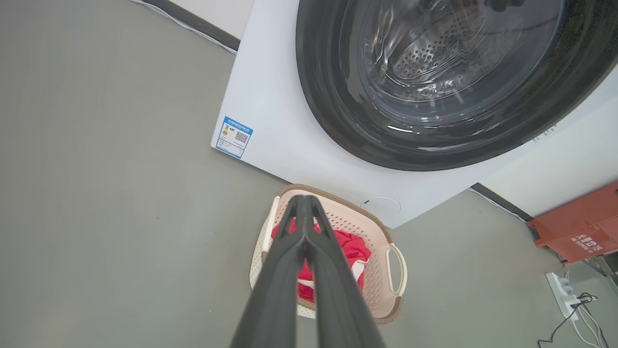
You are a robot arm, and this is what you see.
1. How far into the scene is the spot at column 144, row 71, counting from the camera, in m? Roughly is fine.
0.66
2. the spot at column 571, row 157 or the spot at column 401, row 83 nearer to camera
spot at column 401, row 83
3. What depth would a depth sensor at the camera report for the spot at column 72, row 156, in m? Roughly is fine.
0.45
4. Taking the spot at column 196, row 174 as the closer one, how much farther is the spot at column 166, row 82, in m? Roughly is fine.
0.12
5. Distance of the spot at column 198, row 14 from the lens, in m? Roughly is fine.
0.91
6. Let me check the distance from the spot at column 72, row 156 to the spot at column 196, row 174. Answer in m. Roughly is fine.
0.23
